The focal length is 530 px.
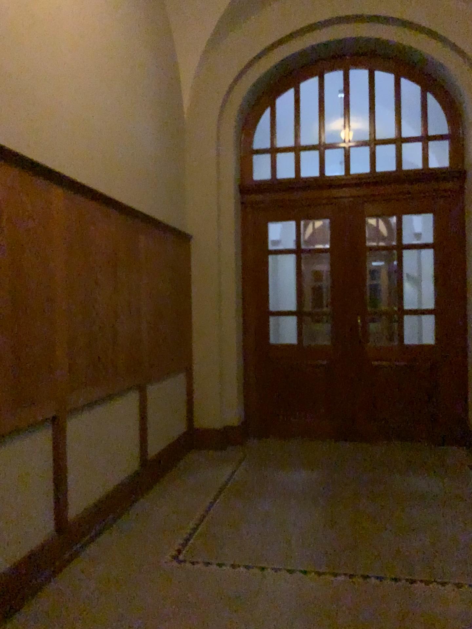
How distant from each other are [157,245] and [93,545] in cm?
245

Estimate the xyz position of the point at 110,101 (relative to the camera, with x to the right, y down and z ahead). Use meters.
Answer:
(-0.90, -1.50, 3.83)

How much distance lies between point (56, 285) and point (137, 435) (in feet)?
5.62

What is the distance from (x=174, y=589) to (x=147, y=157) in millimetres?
3367

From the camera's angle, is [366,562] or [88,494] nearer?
[366,562]

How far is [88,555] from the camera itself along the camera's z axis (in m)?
3.10

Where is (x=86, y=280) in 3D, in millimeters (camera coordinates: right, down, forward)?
(-942, -174, 3338)

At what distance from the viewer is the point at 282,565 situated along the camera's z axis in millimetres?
2969

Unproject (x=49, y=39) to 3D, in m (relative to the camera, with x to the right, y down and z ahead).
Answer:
(-1.06, -1.53, 3.01)

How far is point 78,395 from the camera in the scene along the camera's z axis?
324 centimetres

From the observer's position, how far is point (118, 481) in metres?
3.81

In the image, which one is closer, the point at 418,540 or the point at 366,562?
the point at 366,562

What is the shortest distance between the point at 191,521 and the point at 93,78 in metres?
3.06

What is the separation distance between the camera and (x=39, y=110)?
2.90 meters

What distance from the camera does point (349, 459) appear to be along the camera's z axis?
499cm

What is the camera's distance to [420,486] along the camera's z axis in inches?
167

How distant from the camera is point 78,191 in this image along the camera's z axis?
3.29 m

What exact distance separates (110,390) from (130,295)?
2.52 feet

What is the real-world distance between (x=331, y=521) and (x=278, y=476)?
3.13 feet

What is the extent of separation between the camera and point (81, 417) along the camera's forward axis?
3.30m
